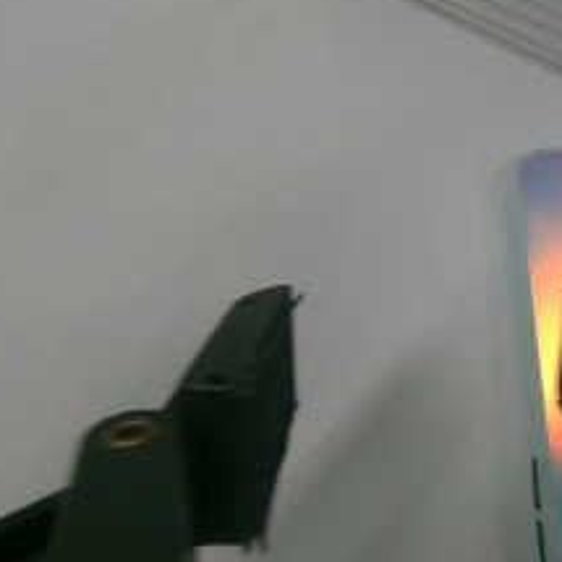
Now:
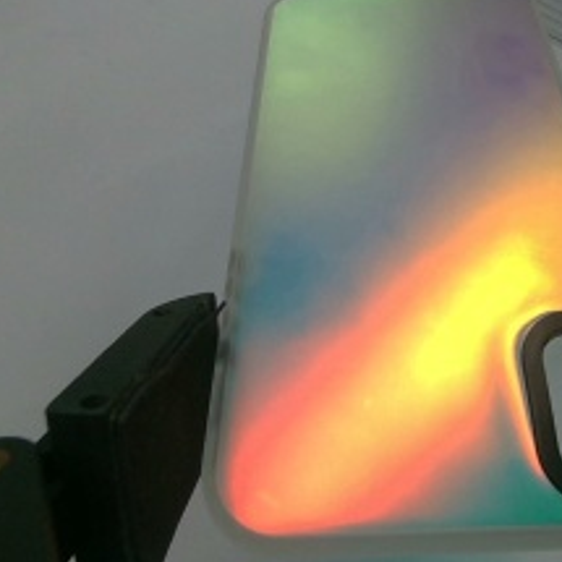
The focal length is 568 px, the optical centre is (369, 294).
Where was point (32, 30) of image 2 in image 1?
out of view
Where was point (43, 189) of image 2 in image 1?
out of view
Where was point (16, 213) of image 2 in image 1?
out of view
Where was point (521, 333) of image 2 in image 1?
out of view
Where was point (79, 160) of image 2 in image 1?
out of view
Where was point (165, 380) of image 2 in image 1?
on the gripper
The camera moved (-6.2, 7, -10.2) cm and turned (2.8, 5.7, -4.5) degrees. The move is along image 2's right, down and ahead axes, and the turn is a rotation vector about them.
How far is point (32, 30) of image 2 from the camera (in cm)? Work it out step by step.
Match in image 1: out of view, so can't triangulate
Depth ≈ 29.9 cm
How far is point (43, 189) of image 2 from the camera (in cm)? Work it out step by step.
Match in image 1: out of view, so can't triangulate
Depth ≈ 23.4 cm
